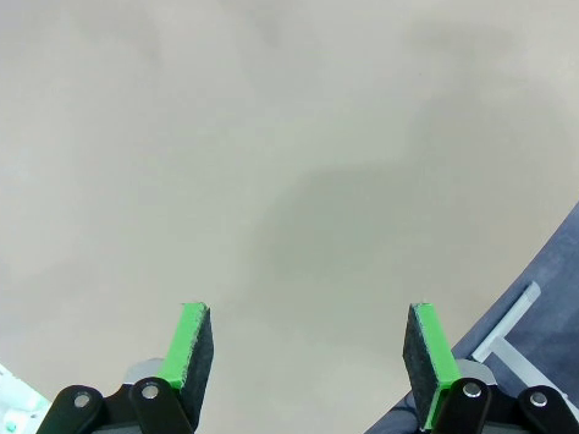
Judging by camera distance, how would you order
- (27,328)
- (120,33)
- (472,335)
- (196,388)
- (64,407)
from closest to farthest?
(64,407), (196,388), (120,33), (27,328), (472,335)

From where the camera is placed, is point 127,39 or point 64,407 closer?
point 64,407

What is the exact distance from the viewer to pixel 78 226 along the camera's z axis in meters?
0.28

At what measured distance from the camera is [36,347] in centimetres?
30.1

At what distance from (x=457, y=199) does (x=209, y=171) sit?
184 mm

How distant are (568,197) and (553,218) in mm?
24

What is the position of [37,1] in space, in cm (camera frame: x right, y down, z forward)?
(-17.5, -14.5, 24.2)

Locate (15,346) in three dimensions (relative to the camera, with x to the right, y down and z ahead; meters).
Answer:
(-0.222, 0.103, 0.298)

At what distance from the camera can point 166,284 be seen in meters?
0.30

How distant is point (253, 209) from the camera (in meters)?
0.30

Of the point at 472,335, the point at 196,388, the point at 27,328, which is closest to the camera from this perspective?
the point at 196,388

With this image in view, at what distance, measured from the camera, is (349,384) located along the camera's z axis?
1.132 ft

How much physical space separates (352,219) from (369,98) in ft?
0.28

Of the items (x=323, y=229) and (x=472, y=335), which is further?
(x=472, y=335)

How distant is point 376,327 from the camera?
335 mm

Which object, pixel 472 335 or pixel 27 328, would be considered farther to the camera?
pixel 472 335

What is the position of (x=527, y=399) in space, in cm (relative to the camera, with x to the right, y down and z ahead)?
(5.7, 4.5, 9.0)

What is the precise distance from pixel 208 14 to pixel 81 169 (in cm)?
13.3

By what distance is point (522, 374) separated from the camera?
3.873 ft

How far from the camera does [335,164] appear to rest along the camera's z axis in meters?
0.30

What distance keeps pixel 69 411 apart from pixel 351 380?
0.29 m

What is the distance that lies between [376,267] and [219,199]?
125mm

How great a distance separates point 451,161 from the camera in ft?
1.02
